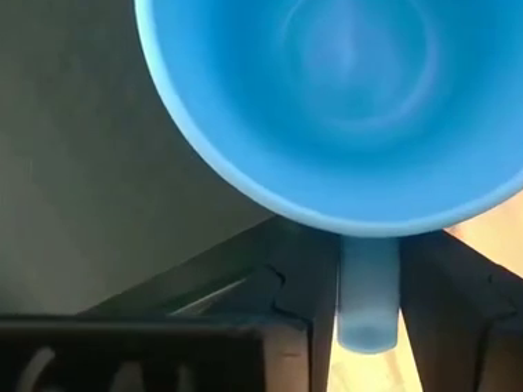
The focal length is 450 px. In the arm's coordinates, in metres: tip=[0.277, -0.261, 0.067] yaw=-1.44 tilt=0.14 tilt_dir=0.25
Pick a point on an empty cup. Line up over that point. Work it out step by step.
Empty cup: at (376, 49)
Going straight down, the gripper lands at: (365, 224)
Offset right in the image ≈ 0.005 m
Offset up in the image ≈ 0.042 m
Image right, in the arm's axes = (cos(yaw), sin(yaw)) = (cos(-1.44), sin(-1.44)) = (0.130, -0.991)
Image up, in the arm's axes = (-sin(yaw), cos(yaw)) = (0.991, 0.130)
Move = offset right × image right + offset up × image up = 0.005 × (0.130, -0.991) + 0.042 × (0.991, 0.130) = (0.042, 0.001) m
New position = tip + move = (0.277, -0.261) + (0.042, 0.001) = (0.319, -0.260) m
Length of the move = √(0.042² + 0.001²) = 0.042 m
Lined up before the move (within 0.02 m)? 0.042 ≥ 0.02, so no
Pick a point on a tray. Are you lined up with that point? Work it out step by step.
Tray: at (3, 104)
Going straight down, the gripper lands at: (365, 224)
Offset right in the image ≈ -0.136 m
Offset up in the image ≈ 0.021 m
Image right, in the arm's axes = (cos(yaw), sin(yaw)) = (cos(-1.44), sin(-1.44)) = (0.130, -0.991)
Image up, in the arm's axes = (-sin(yaw), cos(yaw)) = (0.991, 0.130)
Move = offset right × image right + offset up × image up = -0.136 × (0.130, -0.991) + 0.021 × (0.991, 0.130) = (0.003, 0.138) m
New position = tip + move = (0.277, -0.261) + (0.003, 0.138) = (0.280, -0.123) m
Length of the move = √(0.003² + 0.138²) = 0.138 m
Lined up (within 0.02 m)? 0.138 ≥ 0.02, so no
